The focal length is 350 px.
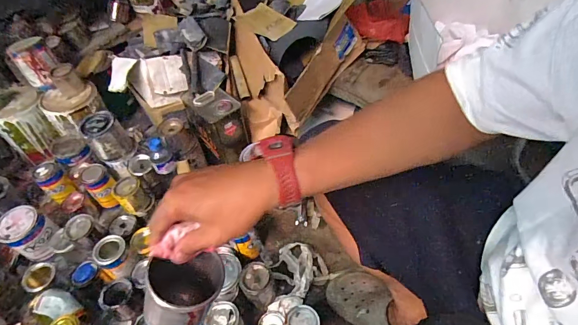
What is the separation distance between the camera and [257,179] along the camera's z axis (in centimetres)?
34.9

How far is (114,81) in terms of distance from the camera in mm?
958

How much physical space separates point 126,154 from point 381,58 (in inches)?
30.99

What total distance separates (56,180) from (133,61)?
41.3 centimetres

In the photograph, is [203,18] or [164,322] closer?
[164,322]

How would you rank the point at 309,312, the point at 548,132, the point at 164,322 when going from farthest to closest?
the point at 309,312 > the point at 164,322 > the point at 548,132

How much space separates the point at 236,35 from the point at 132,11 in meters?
0.62

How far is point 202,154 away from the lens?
103.0 cm

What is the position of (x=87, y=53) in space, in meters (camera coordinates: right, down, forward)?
(-0.710, -0.387, 1.246)

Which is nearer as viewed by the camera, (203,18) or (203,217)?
(203,217)

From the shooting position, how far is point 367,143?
353 mm

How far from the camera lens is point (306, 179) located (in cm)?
35.3

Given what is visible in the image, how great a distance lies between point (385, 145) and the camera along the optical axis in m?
0.35

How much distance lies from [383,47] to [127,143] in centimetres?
79.3

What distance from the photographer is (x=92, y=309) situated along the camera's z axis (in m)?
0.83

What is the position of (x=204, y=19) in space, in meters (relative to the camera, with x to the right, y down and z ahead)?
(-0.228, -0.388, 0.958)

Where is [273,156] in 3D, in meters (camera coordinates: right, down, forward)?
(-0.015, -0.006, 0.353)

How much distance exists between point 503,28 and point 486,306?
0.70 metres

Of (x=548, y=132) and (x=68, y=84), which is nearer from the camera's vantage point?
(x=548, y=132)

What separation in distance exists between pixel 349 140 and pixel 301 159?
0.172ft

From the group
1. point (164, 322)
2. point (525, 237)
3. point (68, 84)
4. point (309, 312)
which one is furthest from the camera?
point (68, 84)

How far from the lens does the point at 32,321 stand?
86.0 centimetres

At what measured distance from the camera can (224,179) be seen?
0.35m
